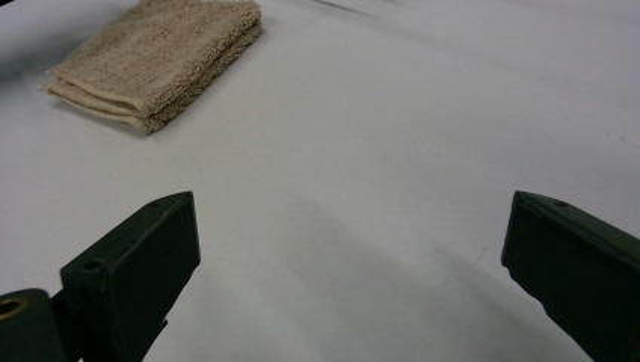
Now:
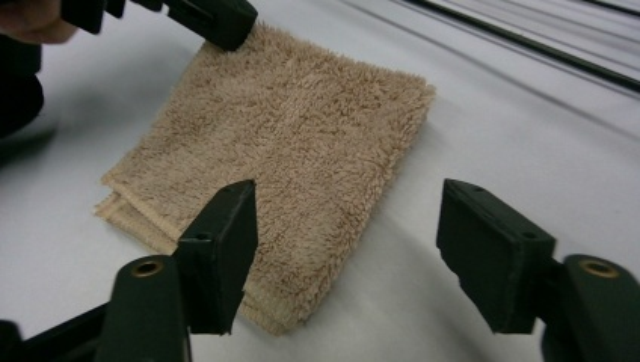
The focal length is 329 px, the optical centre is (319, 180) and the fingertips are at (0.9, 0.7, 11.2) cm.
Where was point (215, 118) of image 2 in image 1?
[129, 33]
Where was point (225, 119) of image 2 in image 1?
[135, 34]
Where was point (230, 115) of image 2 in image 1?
[139, 31]
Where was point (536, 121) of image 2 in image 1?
[322, 16]
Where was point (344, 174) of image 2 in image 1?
[199, 50]
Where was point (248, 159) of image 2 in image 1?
[145, 52]
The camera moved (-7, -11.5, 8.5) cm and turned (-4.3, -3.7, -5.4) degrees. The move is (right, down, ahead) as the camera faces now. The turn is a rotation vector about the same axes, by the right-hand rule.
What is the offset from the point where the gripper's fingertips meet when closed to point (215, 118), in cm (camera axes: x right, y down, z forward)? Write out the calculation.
Match in image 1: (129, 33)
Lens distortion: small
With the camera's turn undone = (129, 33) rotated by (4.3, 3.7, 5.4) degrees = (165, -9)
Parallax in y = -9 − 118 = -127 px
Pixels from centre = -9 − 180 = -189 px
Depth = (focal length × move down − pixels from centre × move ahead) ÷ parallax = (329 × (-11.5) − (-189) × 8.5) ÷ (-127) = (-3783.5 − (-1606.5)) ÷ (-127) = -2177 ÷ (-127) = 17.1 cm
Right of the camera = (x − centre x) × depth ÷ focal length = (215 − 319) × 17.1 ÷ 329 = -5.4 cm
Down from the camera = (y − centre y) × depth ÷ focal length = (118 − 180) × 17.1 ÷ 329 = -3.2 cm
Offset = (right, down, depth) − fingertips = (-5.4, -3.2, 17.1) − (0.9, 0.7, 11.2) = (-6.3, -3.9, 5.9) cm
Between the fingers? no
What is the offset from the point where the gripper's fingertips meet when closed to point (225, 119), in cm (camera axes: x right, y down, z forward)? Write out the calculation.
Match in image 1: (135, 34)
Lens distortion: small
With the camera's turn undone = (135, 34) rotated by (4.3, 3.7, 5.4) degrees = (171, -7)
Parallax in y = -7 − 119 = -126 px
Pixels from centre = -7 − 180 = -187 px
Depth = (focal length × move down − pixels from centre × move ahead) ÷ parallax = (329 × (-11.5) − (-187) × 8.5) ÷ (-126) = (-3783.5 − (-1589.5)) ÷ (-126) = -2194 ÷ (-126) = 17.4 cm
Right of the camera = (x − centre x) × depth ÷ focal length = (225 − 319) × 17.4 ÷ 329 = -5.0 cm
Down from the camera = (y − centre y) × depth ÷ focal length = (119 − 180) × 17.4 ÷ 329 = -3.2 cm
Offset = (right, down, depth) − fingertips = (-5.0, -3.2, 17.4) − (0.9, 0.7, 11.2) = (-5.9, -3.9, 6.2) cm
Between the fingers? no
